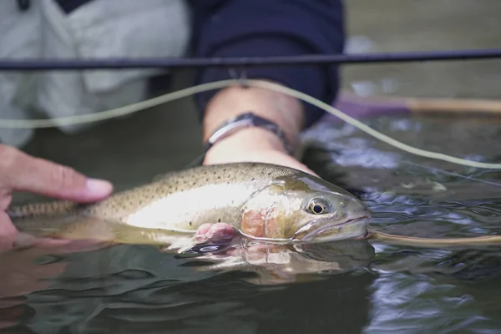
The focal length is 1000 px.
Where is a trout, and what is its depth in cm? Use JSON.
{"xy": [208, 203], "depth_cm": 91.7}
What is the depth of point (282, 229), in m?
0.880
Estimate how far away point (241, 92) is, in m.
1.123
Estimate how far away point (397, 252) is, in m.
0.853
